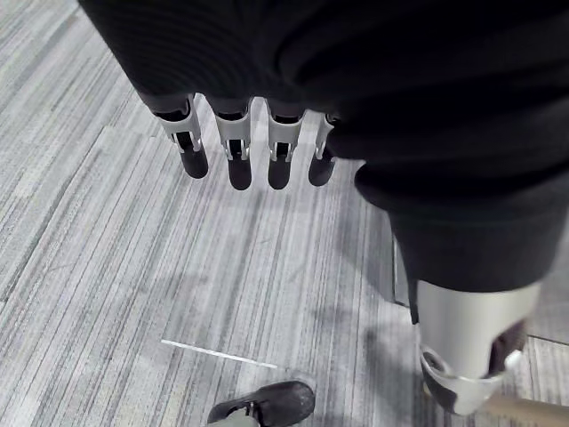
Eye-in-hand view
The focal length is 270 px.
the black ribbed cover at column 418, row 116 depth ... 7 cm
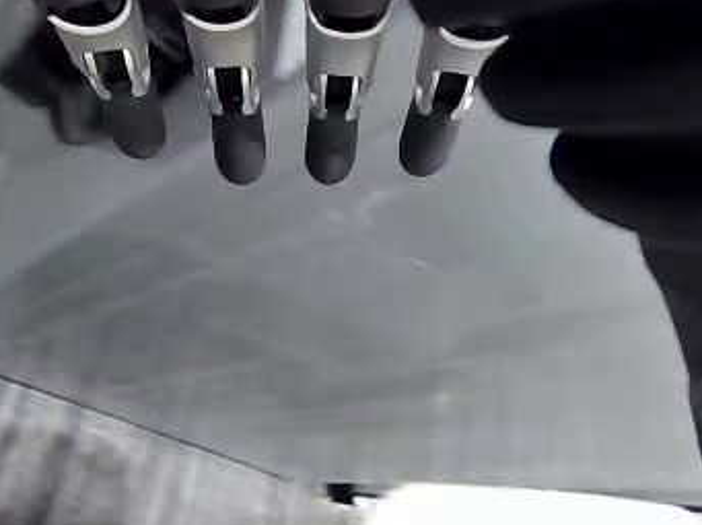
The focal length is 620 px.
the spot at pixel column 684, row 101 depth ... 6 cm
